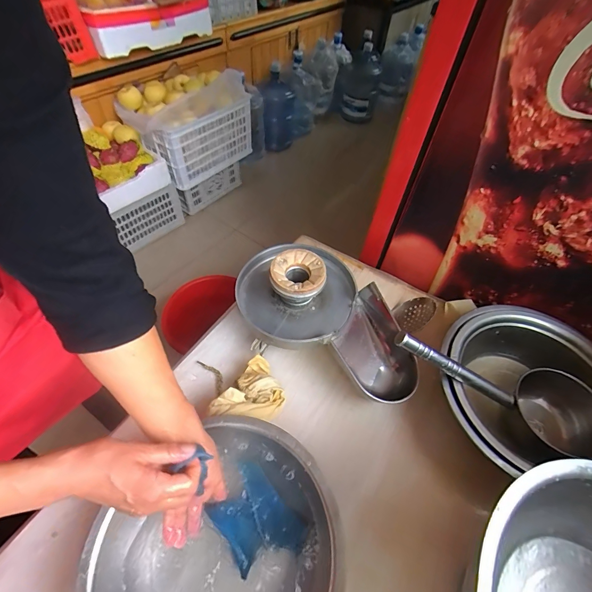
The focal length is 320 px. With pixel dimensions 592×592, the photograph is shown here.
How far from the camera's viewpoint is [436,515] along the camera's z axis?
1.657ft

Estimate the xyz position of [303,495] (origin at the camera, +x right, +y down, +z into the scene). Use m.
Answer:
(0.011, 0.303, 0.489)

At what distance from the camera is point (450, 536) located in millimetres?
488

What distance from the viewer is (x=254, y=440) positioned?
0.518 m

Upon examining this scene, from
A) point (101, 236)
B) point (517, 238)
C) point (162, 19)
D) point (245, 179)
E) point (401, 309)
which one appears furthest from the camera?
point (245, 179)

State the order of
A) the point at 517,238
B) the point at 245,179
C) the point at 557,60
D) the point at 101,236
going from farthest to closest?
the point at 245,179 > the point at 517,238 > the point at 557,60 > the point at 101,236

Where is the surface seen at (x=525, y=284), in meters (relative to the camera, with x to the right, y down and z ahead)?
(0.470, -0.023, 0.659)

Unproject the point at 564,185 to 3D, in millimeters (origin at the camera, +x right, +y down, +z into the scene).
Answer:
(439, -182, 527)

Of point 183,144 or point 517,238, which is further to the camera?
point 183,144

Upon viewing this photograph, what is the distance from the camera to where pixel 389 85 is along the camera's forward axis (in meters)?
2.430

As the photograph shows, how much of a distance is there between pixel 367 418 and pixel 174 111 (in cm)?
134.2

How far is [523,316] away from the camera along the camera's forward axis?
0.618 metres

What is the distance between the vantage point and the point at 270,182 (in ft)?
5.823

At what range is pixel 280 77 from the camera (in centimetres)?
181.1

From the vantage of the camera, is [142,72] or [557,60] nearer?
[557,60]

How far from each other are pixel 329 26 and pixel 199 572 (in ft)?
8.835

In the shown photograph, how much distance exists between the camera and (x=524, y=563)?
34.6 centimetres

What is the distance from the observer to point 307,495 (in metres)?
0.469

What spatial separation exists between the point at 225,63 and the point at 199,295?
4.482ft

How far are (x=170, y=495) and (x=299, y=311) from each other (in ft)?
1.286

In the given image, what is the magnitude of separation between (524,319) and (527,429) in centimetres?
20.5

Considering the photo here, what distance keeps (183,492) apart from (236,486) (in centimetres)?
16.0

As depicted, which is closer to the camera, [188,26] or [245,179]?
[188,26]
